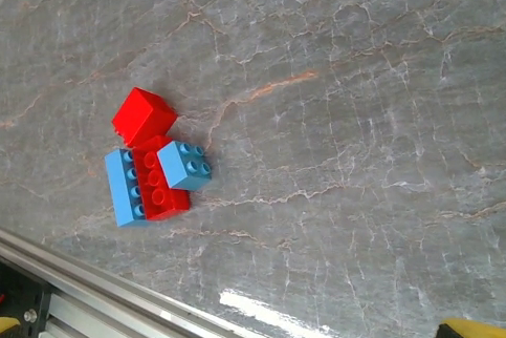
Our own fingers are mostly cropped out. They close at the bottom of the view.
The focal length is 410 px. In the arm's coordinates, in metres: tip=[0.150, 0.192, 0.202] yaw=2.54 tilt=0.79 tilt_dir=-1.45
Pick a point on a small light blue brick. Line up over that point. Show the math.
Small light blue brick: pixel (185, 167)
Going straight down, the gripper lands at: (400, 268)
Gap right in the image ≈ -0.141 m
Gap up in the image ≈ 0.069 m
Image right, in the arm's axes = (cos(yaw), sin(yaw)) = (cos(2.54), sin(2.54)) = (-0.824, 0.566)
Image up, in the arm's axes = (-sin(yaw), cos(yaw)) = (-0.566, -0.824)
Move = gap right × image right + gap up × image up = -0.141 × (-0.824, 0.566) + 0.069 × (-0.566, -0.824) = (0.077, -0.137) m
Target = tip + move = (0.150, 0.192) + (0.077, -0.137) = (0.227, 0.055) m
Length of the move = √(0.077² + (-0.137)²) = 0.157 m
Lined up before moving (within 0.02 m)? 0.157 ≥ 0.02, so no
